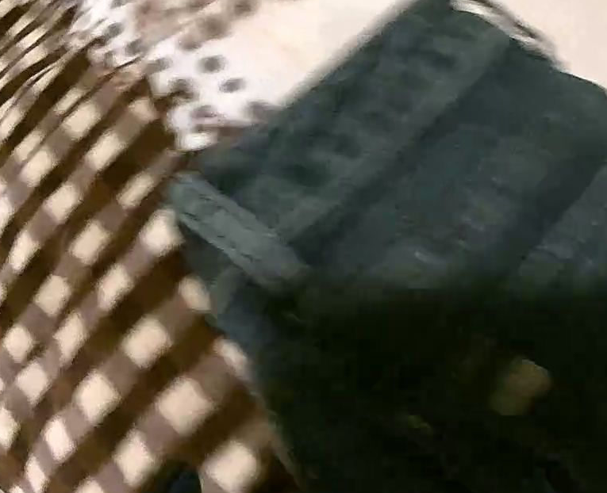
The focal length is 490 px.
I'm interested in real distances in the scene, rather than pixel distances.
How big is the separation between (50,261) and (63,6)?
0.641ft

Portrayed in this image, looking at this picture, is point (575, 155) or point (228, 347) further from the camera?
point (228, 347)

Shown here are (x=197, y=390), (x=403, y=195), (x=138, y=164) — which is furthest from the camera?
(x=138, y=164)

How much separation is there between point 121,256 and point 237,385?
71mm

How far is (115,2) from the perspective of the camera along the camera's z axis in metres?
0.248

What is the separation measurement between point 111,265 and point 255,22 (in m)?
0.131

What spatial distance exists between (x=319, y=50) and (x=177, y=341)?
137 millimetres

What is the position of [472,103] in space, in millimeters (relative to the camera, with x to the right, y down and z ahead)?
(52, -47, 144)

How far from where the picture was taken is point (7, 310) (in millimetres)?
194

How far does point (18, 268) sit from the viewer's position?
197mm

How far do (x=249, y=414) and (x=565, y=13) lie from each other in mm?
232

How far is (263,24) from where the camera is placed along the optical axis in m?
0.217

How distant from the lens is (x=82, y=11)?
26.0 cm

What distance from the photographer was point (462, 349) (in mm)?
125

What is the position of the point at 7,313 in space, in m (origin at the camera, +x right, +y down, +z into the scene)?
(-0.138, 0.025, 0.194)

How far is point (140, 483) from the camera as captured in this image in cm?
15.4

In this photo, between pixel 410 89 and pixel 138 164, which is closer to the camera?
pixel 410 89

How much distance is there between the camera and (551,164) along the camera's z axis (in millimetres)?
134

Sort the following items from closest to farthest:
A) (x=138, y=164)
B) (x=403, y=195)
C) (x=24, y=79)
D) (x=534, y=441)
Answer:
(x=534, y=441) < (x=403, y=195) < (x=138, y=164) < (x=24, y=79)

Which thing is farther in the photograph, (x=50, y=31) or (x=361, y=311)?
(x=50, y=31)

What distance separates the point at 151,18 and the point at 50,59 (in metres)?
0.074

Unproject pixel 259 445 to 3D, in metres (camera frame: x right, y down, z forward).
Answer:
(-0.016, 0.065, 0.151)

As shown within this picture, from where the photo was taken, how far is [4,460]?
0.177m
